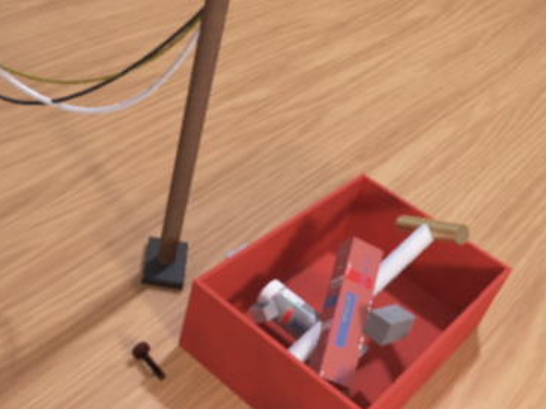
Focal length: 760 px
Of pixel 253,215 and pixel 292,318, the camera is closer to pixel 292,318.
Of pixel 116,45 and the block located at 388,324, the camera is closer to the block located at 388,324.
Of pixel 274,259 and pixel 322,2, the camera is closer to pixel 274,259.
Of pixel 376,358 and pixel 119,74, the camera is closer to pixel 119,74.
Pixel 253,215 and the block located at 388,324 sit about 38 cm from each other.
